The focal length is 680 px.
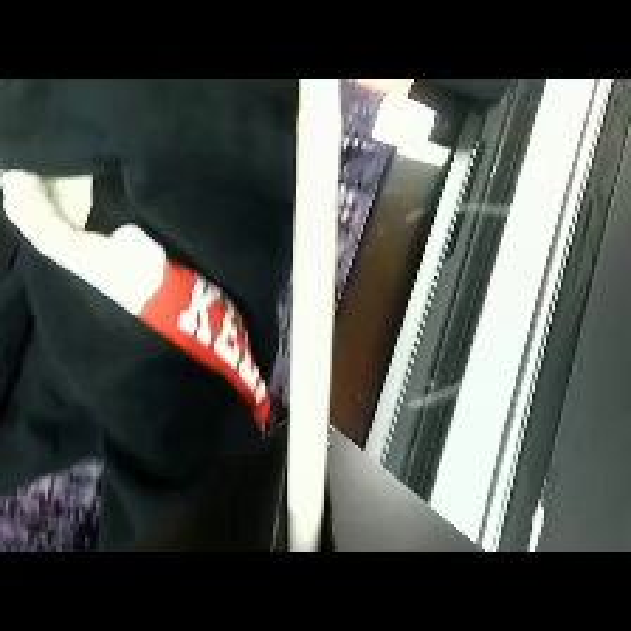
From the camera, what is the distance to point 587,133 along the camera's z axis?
0.391m

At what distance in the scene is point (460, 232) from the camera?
0.413 metres

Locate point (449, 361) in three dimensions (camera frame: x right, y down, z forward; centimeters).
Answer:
(9.0, 2.1, 39.4)

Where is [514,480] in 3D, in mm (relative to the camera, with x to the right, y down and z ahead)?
(117, 82, 361)

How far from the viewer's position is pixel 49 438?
0.322 m

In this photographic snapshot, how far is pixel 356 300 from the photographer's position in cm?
40.1

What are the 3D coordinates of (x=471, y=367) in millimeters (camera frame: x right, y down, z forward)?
(102, 24, 388)

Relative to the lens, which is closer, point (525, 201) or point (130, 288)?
point (130, 288)

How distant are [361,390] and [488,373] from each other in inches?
2.84

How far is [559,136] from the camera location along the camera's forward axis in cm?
39.6

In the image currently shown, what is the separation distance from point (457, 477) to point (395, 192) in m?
0.172

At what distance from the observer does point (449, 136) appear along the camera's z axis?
1.387ft

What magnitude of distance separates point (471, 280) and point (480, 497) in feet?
0.413

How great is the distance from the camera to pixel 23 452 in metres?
0.323

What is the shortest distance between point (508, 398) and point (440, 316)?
6.2 centimetres

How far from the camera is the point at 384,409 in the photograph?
38.9cm

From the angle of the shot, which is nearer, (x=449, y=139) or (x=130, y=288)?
(x=130, y=288)

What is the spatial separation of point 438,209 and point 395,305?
0.067 metres

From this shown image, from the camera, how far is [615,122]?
1.267 feet
